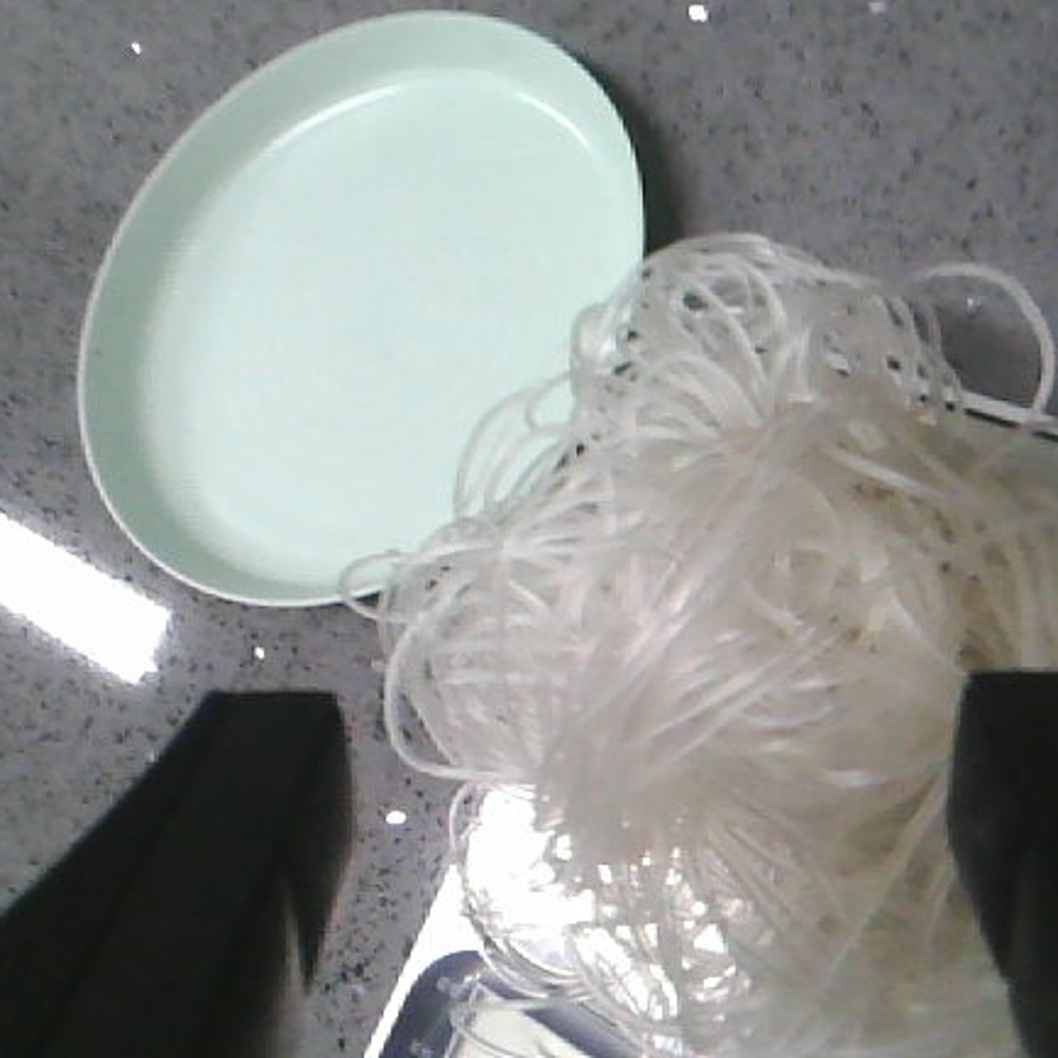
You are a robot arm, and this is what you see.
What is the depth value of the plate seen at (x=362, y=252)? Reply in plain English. Around 0.363 m.
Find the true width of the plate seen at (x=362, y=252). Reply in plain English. Close to 0.182 m.
